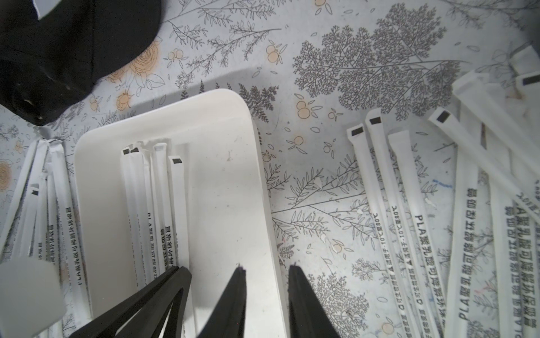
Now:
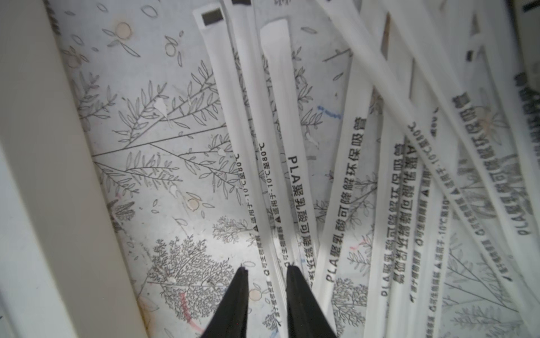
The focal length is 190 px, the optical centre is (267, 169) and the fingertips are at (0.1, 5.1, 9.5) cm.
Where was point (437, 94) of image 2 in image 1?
[536, 170]
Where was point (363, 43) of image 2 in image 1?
[468, 142]
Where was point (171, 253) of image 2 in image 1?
[318, 285]
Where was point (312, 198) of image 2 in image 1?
[434, 246]
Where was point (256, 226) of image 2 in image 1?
[392, 267]
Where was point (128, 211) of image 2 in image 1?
[289, 251]
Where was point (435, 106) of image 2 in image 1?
[536, 179]
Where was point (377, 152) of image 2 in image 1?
[488, 212]
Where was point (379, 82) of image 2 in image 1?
[485, 165]
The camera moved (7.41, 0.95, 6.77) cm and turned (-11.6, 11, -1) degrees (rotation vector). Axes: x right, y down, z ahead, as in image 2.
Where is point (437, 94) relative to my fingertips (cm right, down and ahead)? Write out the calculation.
Match in image 1: (536, 170)
Lens distortion: small, but non-square pixels can throw off triangulation
Depth ≈ 9.4 cm
Right of the camera ≈ 8.5 cm
Down from the camera ≈ -3.5 cm
Offset = (right, down, depth) − fingertips = (8.5, -3.5, 9.4) − (0.1, 5.1, 9.5) = (8.4, -8.6, -0.1) cm
If I closed now, would that point be between the fingertips? no
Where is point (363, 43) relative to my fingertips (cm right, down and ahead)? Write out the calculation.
Match in image 1: (468, 142)
Lens distortion: small, but non-square pixels can throw off triangulation
Depth ≈ 9.0 cm
Right of the camera ≈ 4.6 cm
Down from the camera ≈ -5.6 cm
Offset = (right, down, depth) − fingertips = (4.6, -5.6, 9.0) − (0.1, 5.1, 9.5) = (4.5, -10.7, -0.5) cm
If I closed now, would that point be between the fingertips? no
